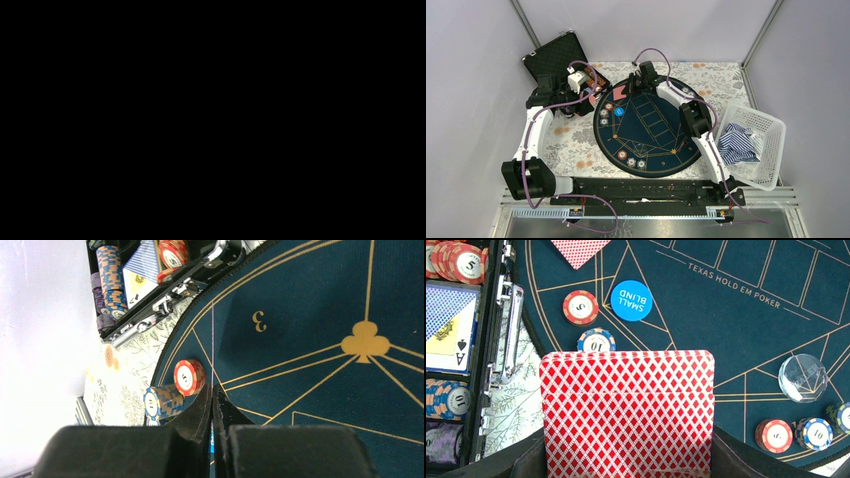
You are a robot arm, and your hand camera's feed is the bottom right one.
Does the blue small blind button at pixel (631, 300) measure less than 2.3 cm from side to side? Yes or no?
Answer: No
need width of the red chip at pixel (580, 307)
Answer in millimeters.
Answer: 41
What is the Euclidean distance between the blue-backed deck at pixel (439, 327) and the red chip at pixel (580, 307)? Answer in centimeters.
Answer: 14.7
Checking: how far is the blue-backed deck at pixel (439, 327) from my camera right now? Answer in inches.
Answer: 11.7
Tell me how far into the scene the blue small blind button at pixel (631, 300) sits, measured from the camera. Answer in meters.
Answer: 0.344
